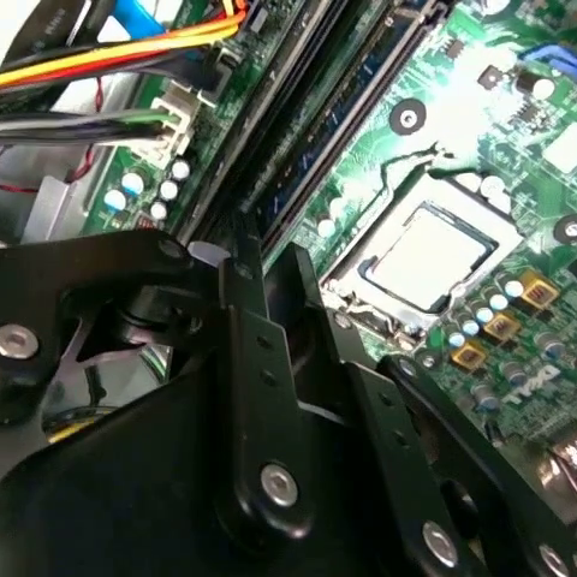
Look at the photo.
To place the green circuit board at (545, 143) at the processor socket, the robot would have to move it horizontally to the left in the image.
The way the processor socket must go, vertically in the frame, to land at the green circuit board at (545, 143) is up.
